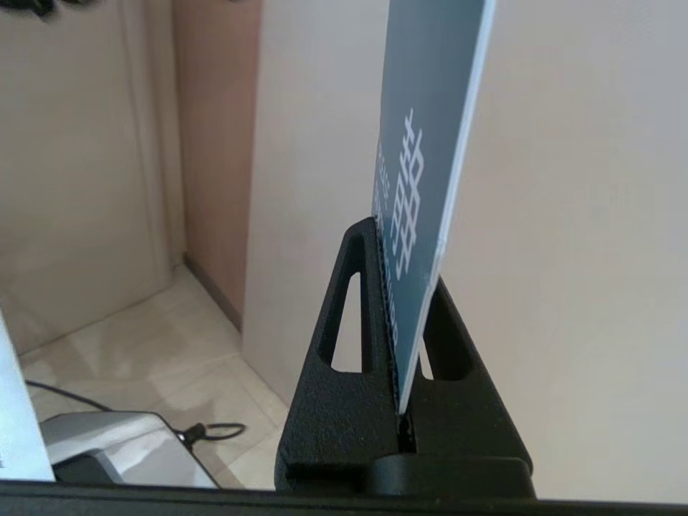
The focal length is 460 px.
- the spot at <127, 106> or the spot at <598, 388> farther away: spot at <127, 106>
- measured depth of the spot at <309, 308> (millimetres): 663
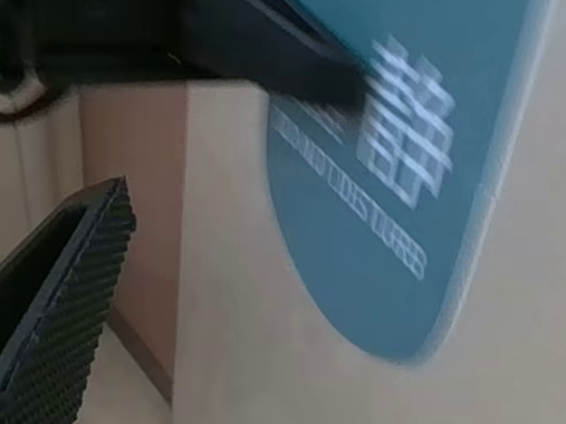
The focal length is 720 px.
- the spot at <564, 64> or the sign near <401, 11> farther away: spot at <564, 64>
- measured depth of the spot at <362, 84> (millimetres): 142
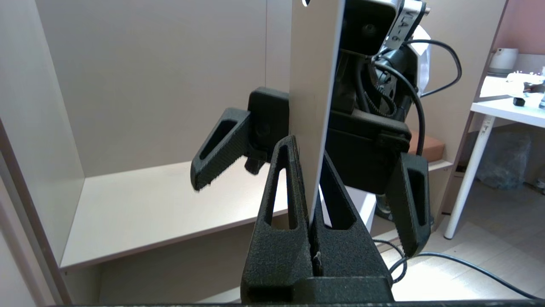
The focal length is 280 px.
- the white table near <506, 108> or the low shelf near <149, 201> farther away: white table
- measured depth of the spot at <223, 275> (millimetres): 1046
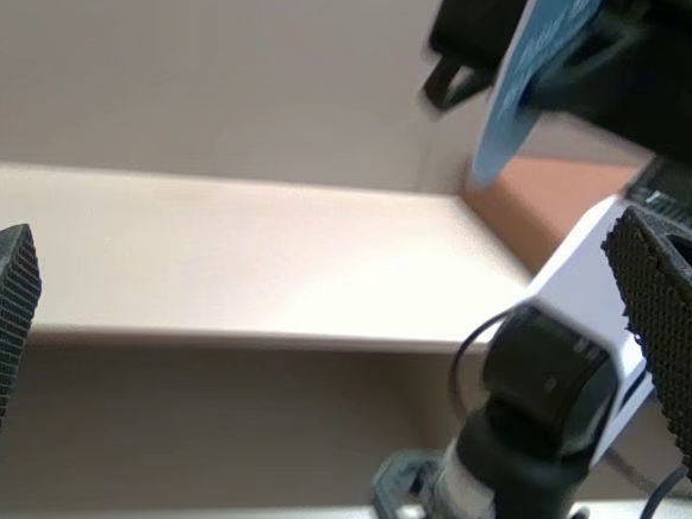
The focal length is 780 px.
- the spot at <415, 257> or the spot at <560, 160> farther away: spot at <560, 160>
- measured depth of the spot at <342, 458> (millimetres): 1245
